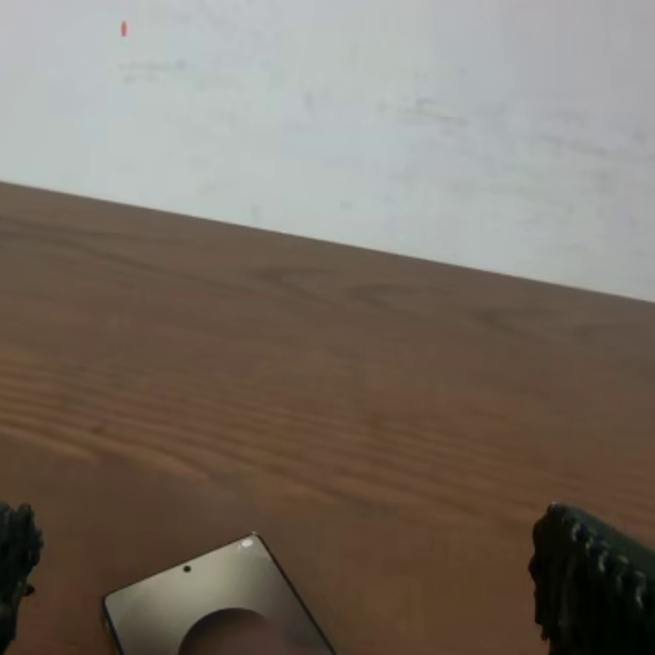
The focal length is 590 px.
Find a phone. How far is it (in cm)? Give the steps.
Pixel: (219, 606)
Opposite edges: (110, 594), (297, 594)
Size in pixels = 297 - 110 = 187 px
True size ≈ 7.9 cm
Distance = focal length × true size / size in pixels = 590 × 7.9 / 187 = 24.9 cm
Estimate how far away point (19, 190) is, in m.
0.597
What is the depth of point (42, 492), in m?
0.292
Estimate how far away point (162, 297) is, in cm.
46.8
